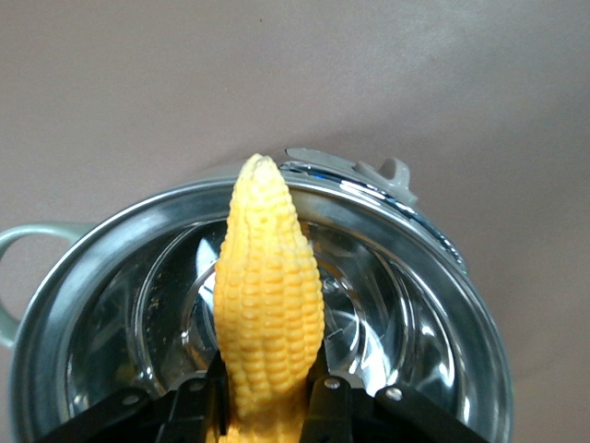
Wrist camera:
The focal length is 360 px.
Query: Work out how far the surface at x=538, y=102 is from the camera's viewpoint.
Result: roughly 26.2cm
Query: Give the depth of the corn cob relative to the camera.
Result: roughly 12.2cm
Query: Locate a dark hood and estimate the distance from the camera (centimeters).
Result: not in frame
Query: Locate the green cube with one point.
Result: not in frame
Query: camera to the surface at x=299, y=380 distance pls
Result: roughly 12.7cm
